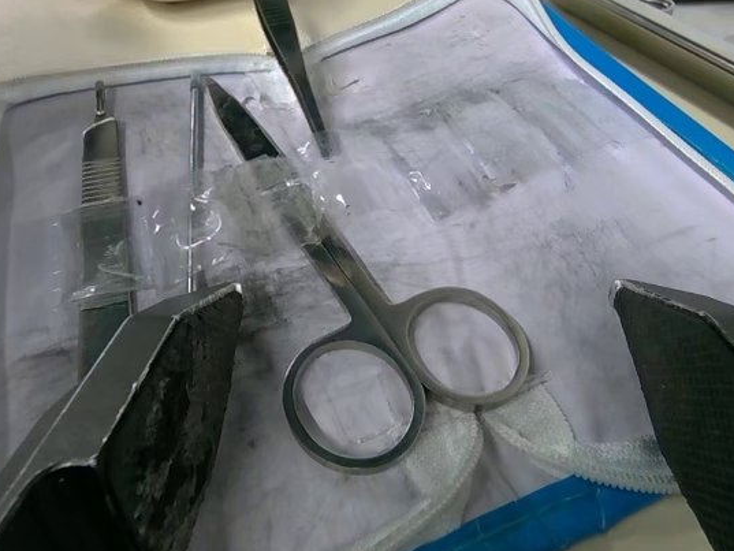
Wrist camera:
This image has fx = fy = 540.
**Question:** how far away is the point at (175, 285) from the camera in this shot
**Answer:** 4.3 inches

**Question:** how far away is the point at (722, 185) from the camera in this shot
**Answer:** 4.8 inches

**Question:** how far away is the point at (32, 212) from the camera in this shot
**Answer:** 4.9 inches

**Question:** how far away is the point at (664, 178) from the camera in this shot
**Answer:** 5.0 inches

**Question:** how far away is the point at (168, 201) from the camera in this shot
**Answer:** 4.9 inches

